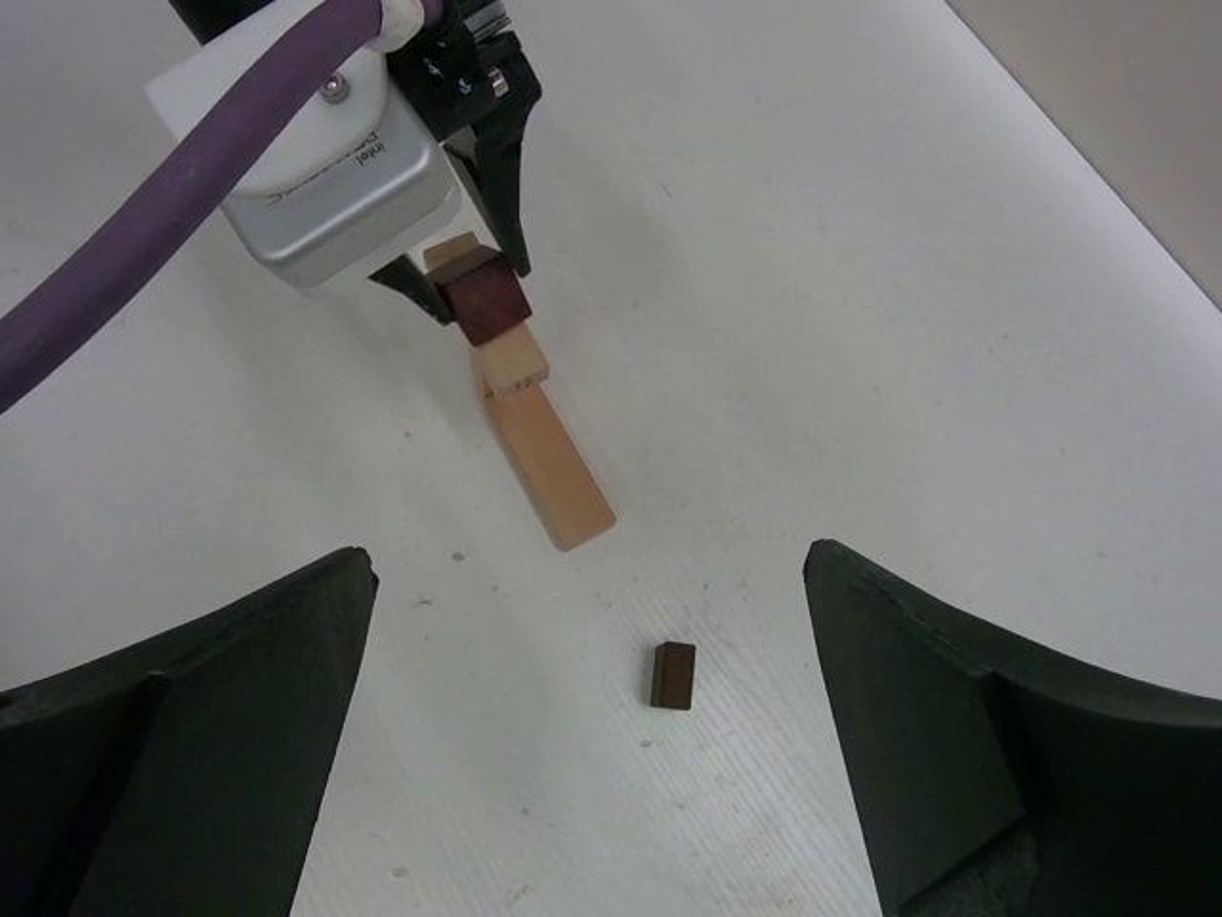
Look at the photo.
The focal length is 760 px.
Prompt: With x increasing toward the image's left edge, which of the small dark block near x=673, y=658 or the dark reddish-brown block near x=482, y=287 has the larger x?
A. the small dark block
B. the dark reddish-brown block
Response: B

Prompt: If I want to set a napkin beside the dark reddish-brown block near x=482, y=287 on the side facing the small dark block near x=673, y=658, which side of the dark reddish-brown block near x=482, y=287 is that in the image, left or right?
A. right
B. left
Response: A

